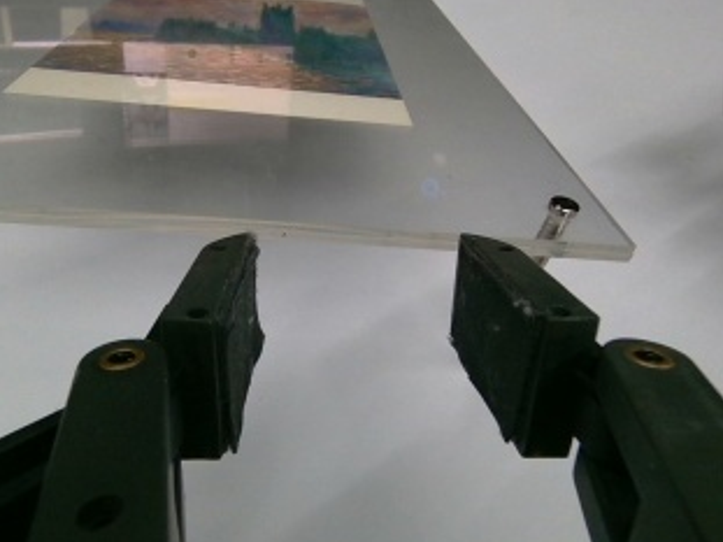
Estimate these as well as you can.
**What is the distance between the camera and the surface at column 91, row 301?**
17.4cm.

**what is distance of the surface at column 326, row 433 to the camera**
15.8cm.

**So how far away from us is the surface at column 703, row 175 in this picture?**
28.9cm.

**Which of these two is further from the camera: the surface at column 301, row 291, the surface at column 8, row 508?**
The surface at column 301, row 291.

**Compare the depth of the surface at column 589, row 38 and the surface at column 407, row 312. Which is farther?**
The surface at column 589, row 38.

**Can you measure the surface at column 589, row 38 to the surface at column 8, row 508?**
43.2cm.

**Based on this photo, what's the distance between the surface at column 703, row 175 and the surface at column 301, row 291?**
23.9cm.

